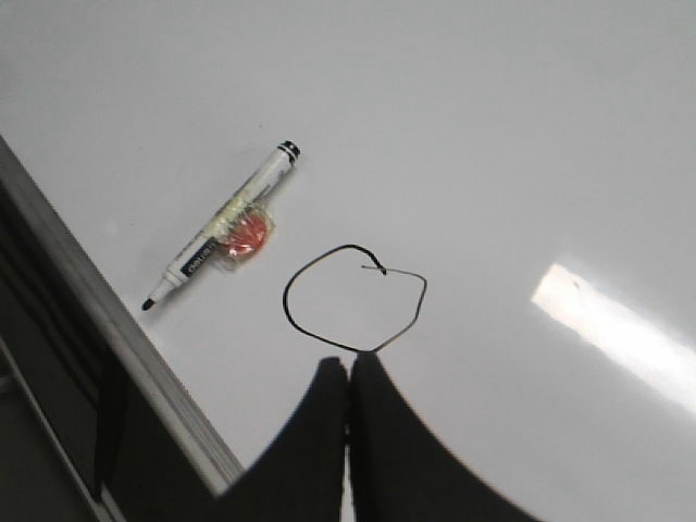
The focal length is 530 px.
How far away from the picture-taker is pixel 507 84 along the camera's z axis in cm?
36.7

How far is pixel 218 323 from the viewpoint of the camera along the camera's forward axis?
0.326m

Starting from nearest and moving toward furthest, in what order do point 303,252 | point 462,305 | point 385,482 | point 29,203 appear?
point 385,482
point 462,305
point 303,252
point 29,203

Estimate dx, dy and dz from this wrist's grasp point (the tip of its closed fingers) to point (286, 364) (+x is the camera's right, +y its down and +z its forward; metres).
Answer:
(-0.039, 0.035, 0.191)

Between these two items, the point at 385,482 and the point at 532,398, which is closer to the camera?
the point at 385,482

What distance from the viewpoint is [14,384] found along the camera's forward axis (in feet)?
3.653

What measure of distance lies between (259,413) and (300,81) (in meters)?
0.240

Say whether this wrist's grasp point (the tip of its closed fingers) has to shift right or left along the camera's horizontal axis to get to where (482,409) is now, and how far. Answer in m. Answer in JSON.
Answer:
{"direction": "right", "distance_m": 0.068}

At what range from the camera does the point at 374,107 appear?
0.377 m

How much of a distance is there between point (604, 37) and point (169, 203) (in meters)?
0.322

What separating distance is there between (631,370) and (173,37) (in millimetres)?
409

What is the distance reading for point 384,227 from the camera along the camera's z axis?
1.099 feet

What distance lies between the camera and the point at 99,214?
37.5cm

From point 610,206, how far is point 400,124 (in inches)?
5.62

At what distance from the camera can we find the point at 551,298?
298mm

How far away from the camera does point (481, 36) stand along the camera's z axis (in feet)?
1.279

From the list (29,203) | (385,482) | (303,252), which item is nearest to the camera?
(385,482)

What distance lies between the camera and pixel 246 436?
0.295 m

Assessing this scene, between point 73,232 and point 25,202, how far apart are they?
1.93 inches

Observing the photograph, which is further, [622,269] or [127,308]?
[127,308]

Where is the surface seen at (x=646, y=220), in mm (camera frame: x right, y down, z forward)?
(169, -17, 308)

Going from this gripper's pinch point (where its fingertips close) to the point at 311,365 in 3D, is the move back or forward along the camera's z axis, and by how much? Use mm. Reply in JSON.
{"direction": "forward", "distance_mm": 188}

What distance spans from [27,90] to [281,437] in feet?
1.542

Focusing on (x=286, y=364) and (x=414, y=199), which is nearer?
(x=286, y=364)

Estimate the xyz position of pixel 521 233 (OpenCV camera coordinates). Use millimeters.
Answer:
(101, -10, 318)

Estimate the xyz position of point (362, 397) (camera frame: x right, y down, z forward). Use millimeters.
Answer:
(2, 26, 93)

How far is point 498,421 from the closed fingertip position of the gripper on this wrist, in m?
0.185
